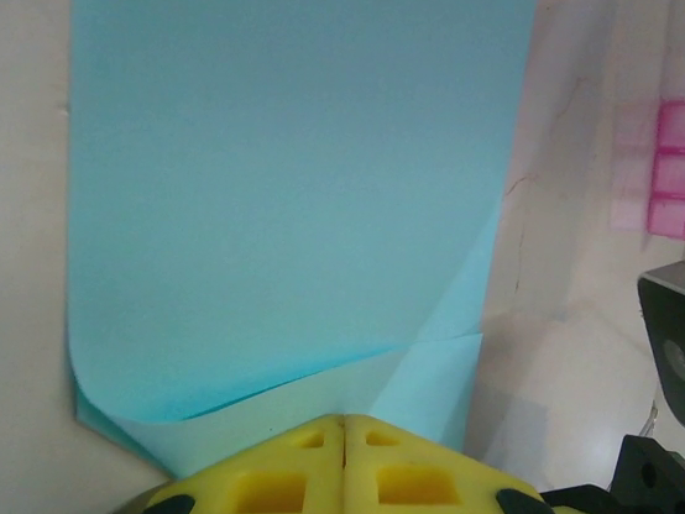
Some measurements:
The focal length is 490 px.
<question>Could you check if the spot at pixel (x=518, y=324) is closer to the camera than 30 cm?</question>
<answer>yes</answer>
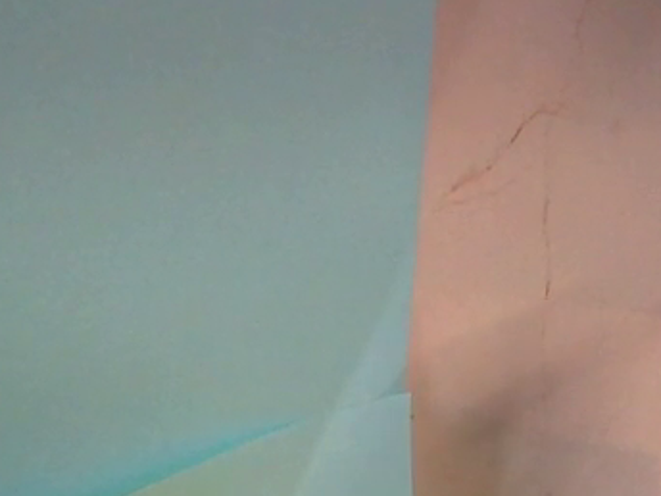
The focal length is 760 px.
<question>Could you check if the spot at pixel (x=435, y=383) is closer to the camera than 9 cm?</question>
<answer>no</answer>
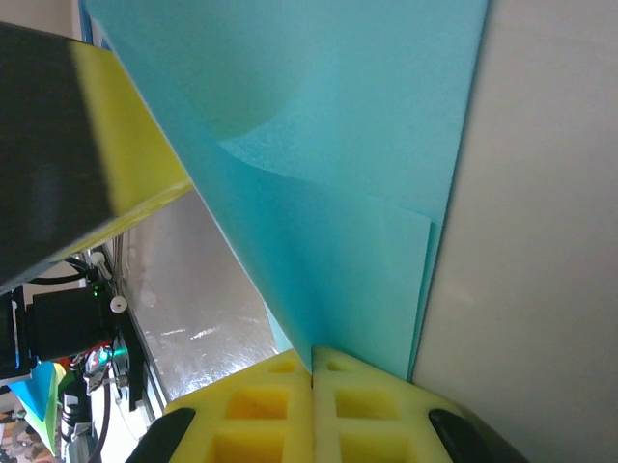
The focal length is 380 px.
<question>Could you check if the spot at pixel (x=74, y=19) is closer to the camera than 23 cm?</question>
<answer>no</answer>
